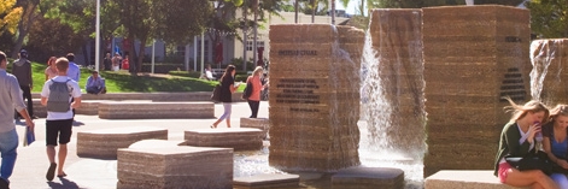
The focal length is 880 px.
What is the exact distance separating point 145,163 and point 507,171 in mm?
4612

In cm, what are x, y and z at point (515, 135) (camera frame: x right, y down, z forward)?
(216, 38, 809)

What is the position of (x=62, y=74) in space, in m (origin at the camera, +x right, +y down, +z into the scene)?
(-3.04, -0.28, 12.41)

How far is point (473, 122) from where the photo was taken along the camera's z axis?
12165mm

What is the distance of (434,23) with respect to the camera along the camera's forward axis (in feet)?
40.8

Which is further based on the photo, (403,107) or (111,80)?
(111,80)

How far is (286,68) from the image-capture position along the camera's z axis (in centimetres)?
1377

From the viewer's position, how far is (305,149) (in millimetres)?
13637

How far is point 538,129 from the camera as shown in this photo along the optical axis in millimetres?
8019

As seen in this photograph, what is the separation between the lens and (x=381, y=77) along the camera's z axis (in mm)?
16282

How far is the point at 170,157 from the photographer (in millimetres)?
10475

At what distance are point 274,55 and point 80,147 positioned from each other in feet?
12.9

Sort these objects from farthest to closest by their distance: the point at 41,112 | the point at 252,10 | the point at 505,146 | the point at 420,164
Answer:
the point at 252,10
the point at 41,112
the point at 420,164
the point at 505,146

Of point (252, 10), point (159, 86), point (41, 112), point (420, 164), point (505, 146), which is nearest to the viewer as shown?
point (505, 146)

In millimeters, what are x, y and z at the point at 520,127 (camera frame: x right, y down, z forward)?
(2209, 303, 8109)

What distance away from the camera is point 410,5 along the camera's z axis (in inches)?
1596

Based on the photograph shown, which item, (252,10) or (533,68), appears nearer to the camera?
(533,68)

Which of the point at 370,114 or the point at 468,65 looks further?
the point at 370,114

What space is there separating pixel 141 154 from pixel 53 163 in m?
1.80

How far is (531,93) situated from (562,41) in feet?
3.82

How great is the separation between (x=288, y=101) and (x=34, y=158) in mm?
4271

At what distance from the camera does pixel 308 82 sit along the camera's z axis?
44.6 feet

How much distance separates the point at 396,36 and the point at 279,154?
12.1ft
